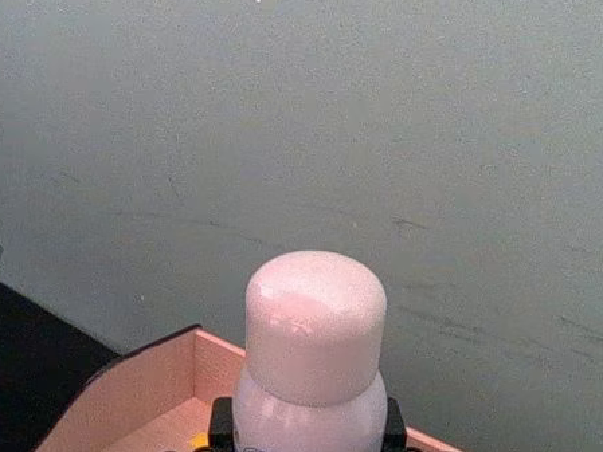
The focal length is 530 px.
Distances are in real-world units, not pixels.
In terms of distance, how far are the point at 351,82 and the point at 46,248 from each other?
473 millimetres

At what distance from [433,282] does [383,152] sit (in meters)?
0.090

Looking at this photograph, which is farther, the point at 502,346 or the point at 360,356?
the point at 502,346

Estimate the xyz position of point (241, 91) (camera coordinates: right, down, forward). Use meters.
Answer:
(-0.046, -0.102, 0.407)

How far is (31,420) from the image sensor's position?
0.461 meters

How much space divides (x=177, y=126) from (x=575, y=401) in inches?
14.11

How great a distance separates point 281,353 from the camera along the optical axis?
0.118 m

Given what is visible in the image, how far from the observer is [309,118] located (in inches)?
14.76

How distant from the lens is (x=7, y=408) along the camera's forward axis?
0.472 meters

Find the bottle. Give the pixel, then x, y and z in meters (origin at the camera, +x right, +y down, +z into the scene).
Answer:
[309,333], at (0.002, 0.023, 0.114)

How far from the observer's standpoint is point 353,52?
1.128ft

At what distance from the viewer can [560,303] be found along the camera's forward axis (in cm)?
30.1

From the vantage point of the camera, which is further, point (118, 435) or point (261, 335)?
point (118, 435)

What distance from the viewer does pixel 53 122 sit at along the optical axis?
57.4 centimetres

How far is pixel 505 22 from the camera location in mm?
288

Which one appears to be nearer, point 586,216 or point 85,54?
point 586,216

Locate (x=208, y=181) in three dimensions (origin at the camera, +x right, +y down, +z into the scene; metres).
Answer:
(-0.079, -0.037, 0.448)

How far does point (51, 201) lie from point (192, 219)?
0.244m
